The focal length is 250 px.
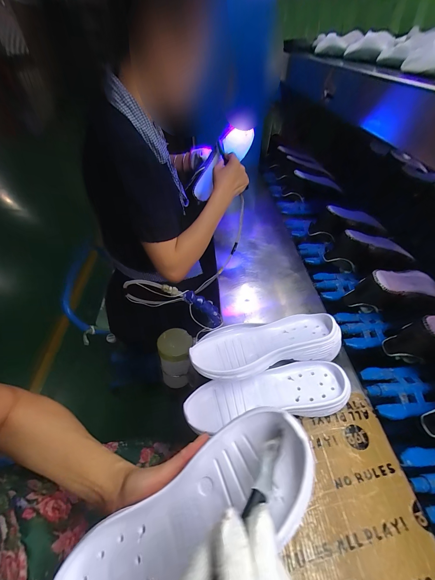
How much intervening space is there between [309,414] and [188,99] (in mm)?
680

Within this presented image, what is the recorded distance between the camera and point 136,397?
109.9 centimetres

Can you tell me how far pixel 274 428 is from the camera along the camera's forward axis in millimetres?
234

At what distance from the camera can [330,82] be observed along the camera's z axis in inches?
35.46

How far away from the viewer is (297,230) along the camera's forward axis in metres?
0.82

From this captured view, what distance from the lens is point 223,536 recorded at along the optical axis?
15.8 cm

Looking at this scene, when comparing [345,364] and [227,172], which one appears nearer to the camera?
[345,364]

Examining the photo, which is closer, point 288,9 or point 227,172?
point 227,172

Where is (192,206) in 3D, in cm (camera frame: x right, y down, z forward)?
(-7.3, -24.3, 72.8)

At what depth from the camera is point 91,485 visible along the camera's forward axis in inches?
11.17

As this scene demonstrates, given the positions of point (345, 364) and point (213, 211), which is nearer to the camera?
point (345, 364)

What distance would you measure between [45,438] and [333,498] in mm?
387

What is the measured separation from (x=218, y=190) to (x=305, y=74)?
653 mm

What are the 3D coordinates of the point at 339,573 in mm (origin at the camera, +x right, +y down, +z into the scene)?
(140, 326, 285)

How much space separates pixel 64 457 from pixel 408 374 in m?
0.59

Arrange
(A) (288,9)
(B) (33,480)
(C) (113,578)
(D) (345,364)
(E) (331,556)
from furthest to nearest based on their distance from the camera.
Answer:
1. (A) (288,9)
2. (D) (345,364)
3. (B) (33,480)
4. (E) (331,556)
5. (C) (113,578)

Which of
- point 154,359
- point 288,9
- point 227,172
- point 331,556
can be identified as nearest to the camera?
point 331,556

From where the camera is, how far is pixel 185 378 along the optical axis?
548 mm

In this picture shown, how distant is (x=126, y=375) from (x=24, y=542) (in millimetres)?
830

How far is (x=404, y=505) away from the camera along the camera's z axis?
0.32 meters

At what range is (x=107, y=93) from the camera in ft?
1.42

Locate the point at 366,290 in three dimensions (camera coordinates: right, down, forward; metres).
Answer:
(0.324, 0.001, 0.541)

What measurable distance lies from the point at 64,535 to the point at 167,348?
0.930ft
